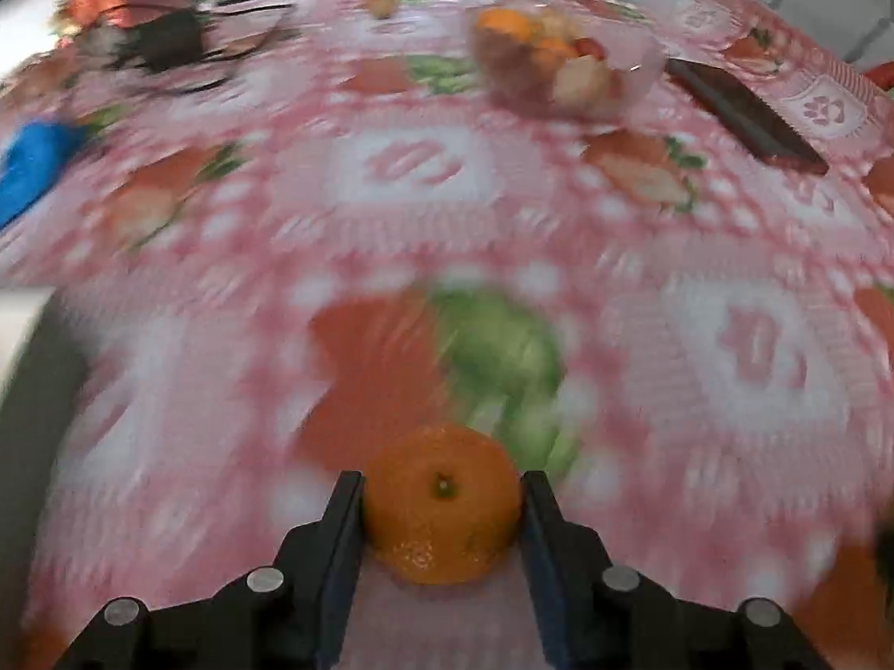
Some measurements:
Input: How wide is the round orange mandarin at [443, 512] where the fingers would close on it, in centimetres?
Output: Around 3.5 centimetres, I'd say.
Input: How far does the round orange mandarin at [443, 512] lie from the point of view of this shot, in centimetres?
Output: Roughly 9.8 centimetres.
